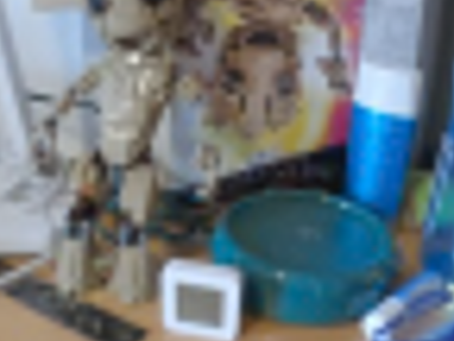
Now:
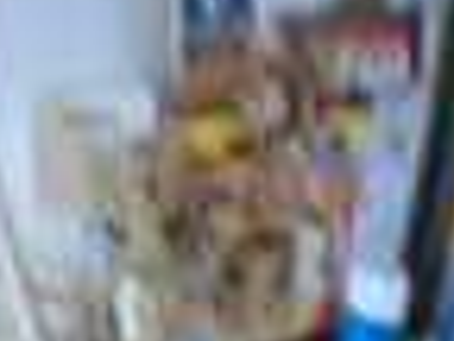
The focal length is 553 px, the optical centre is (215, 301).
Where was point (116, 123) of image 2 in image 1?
out of view
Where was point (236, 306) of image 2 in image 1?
[235, 108]
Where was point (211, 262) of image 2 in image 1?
[205, 53]
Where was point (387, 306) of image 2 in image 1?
[397, 95]
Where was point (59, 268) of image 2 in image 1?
[60, 84]
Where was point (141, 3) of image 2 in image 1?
out of view
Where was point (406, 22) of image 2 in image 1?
out of view
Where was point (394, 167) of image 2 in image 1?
out of view
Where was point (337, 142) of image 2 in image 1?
out of view
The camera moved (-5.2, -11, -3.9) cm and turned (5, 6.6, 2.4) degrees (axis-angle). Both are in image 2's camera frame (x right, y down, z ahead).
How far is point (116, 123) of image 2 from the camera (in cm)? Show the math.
Match in image 1: out of view, so can't triangulate
Estimated depth ≈ 36.2 cm
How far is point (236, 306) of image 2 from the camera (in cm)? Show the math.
Match in image 1: (235, 108)
Lens distortion: too large to triangulate
Estimated depth ≈ 43.9 cm
